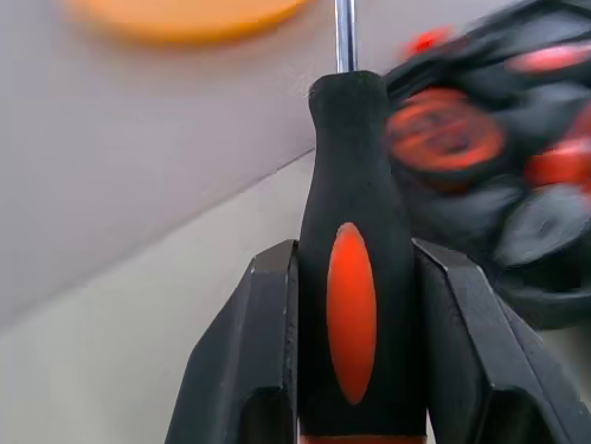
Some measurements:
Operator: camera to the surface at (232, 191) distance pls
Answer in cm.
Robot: 21.9 centimetres
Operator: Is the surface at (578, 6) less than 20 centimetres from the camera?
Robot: no
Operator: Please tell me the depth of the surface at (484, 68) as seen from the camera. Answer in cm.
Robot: 23.7 centimetres
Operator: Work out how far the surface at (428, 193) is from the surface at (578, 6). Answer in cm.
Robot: 19.3 centimetres
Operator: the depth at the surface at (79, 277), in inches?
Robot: 7.8 inches
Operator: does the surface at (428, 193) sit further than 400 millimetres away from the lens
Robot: no
